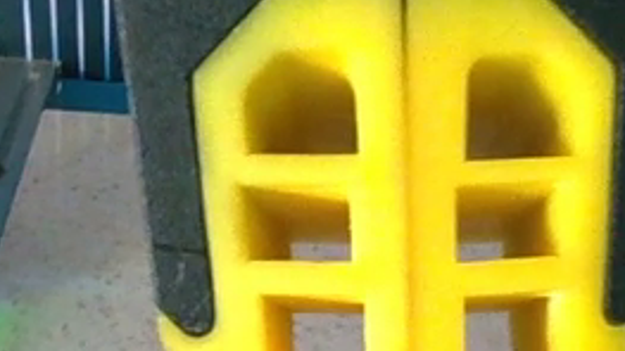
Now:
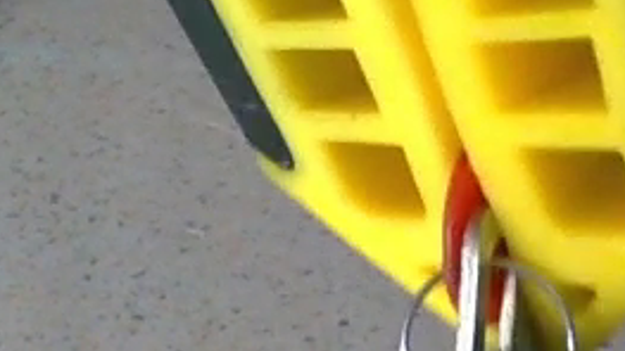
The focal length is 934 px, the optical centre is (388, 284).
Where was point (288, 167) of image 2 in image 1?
moved
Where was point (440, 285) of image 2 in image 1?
moved
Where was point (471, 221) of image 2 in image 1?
moved
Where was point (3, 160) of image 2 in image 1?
out of view
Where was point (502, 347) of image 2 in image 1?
moved
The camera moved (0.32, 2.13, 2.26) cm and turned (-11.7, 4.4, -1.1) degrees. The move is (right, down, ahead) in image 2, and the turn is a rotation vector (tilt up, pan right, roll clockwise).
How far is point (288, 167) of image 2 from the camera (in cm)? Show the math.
In image 1: it moved, so can't triangulate
Estimated depth ≈ 10.2 cm
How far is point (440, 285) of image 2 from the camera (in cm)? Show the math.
In image 1: it moved, so can't triangulate
Estimated depth ≈ 10.3 cm
